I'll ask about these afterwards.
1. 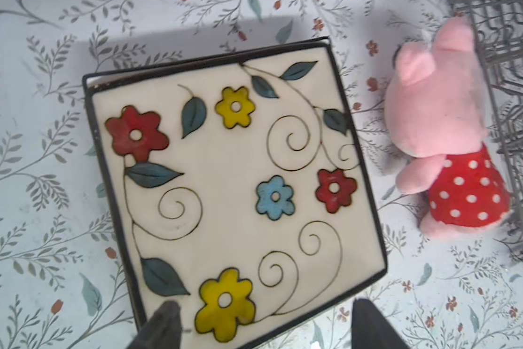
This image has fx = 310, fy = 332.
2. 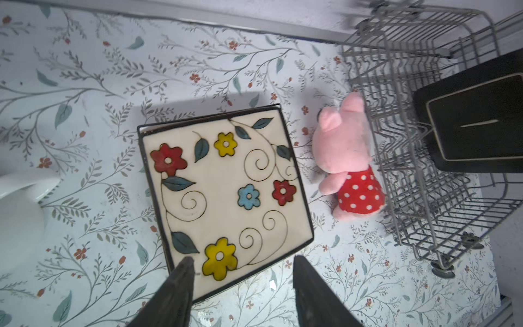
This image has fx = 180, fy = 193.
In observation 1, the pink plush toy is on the right.
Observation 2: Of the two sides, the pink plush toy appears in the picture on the right.
